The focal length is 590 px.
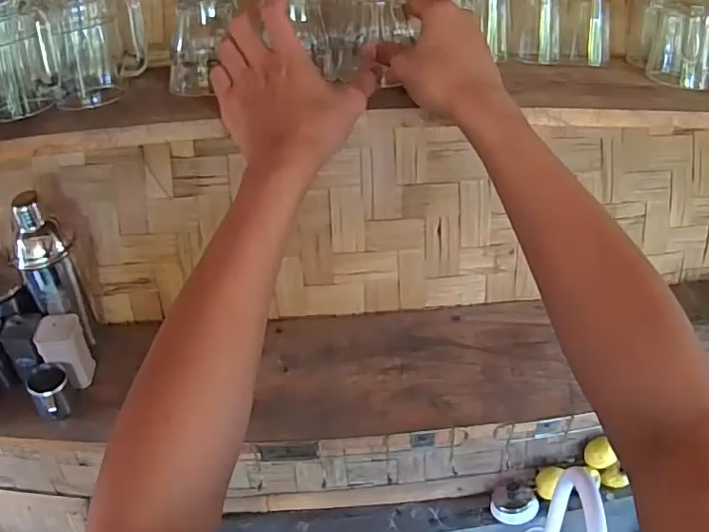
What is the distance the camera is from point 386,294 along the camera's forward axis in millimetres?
712

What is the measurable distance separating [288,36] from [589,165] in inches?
16.88

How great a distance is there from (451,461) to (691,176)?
20.66 inches

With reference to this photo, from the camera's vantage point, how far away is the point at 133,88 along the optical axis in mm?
522

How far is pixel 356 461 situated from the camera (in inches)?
32.10

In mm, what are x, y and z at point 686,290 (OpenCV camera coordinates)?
(452, 40, 709)

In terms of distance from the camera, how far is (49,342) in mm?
569

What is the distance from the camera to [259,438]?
555 mm

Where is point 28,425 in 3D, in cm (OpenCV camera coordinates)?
(-36.0, 18.2, 56.0)

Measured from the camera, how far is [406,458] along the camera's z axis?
0.822 meters

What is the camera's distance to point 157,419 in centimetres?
26.8

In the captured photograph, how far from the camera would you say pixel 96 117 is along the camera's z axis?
465 mm

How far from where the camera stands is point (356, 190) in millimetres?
666

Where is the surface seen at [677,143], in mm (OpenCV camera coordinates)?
(415, -152, 658)

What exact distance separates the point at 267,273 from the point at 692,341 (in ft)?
0.794
